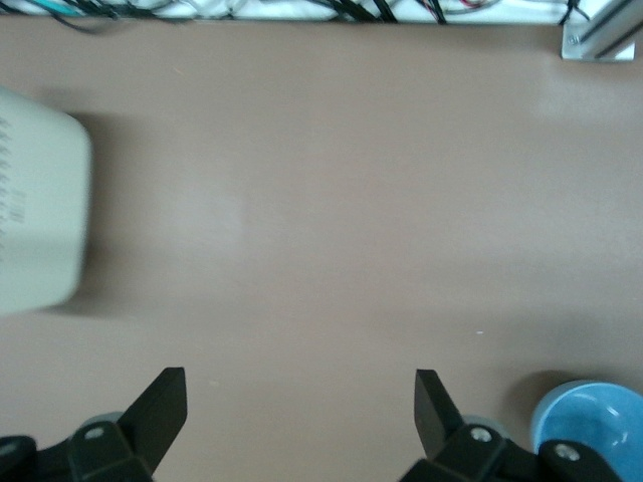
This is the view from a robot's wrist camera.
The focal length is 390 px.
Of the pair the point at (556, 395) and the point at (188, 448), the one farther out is the point at (188, 448).
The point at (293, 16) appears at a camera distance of 19in.
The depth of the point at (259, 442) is 19in.
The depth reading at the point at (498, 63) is 18in.
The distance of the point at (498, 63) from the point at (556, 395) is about 15in.
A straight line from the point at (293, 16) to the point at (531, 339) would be 19in long.
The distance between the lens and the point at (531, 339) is 18in.
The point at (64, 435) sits 20in from the camera.
